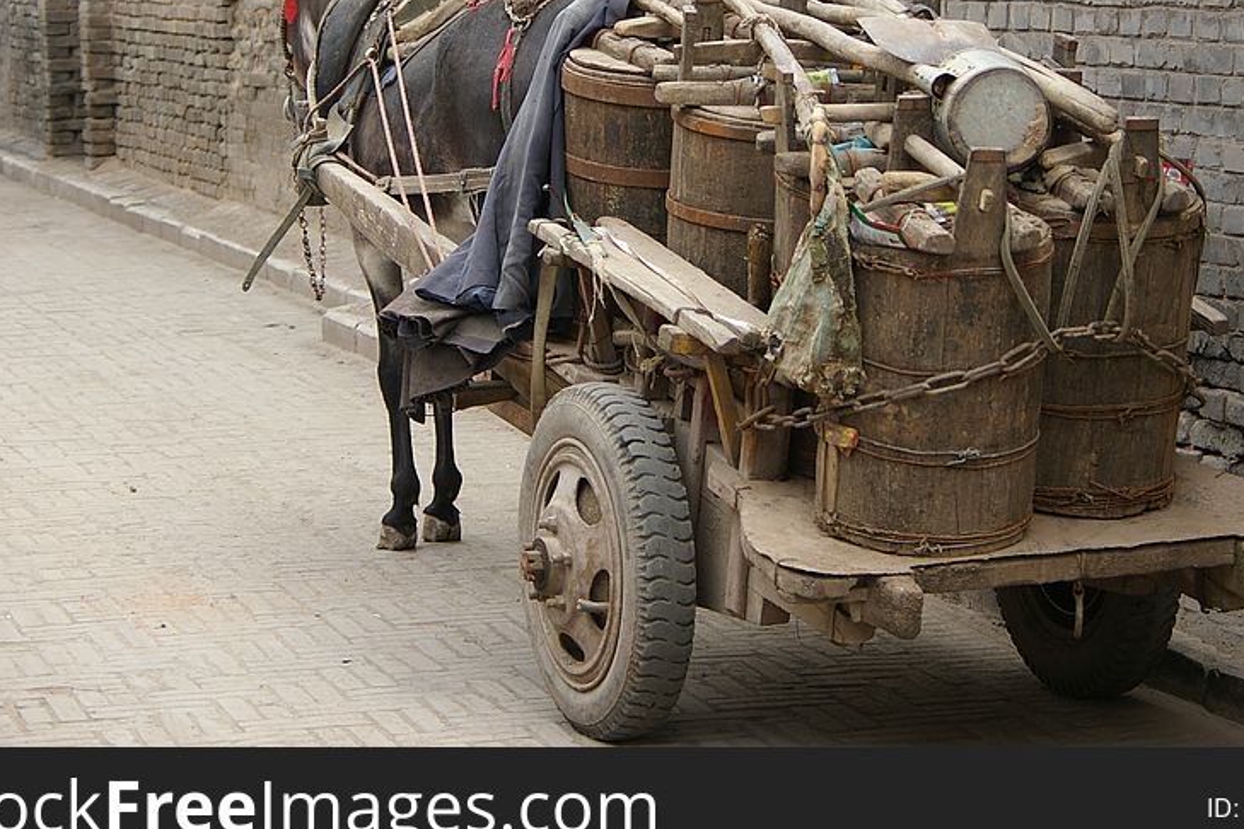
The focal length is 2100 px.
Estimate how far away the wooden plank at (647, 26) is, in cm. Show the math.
Endpoints: (613, 27), (678, 27)
True size ≈ 17.7 cm
Apparent size = 678 − 613 = 65 px
Depth = focal length × true size / apparent size = 2100 × 17.7 / 65 = 571.8 cm
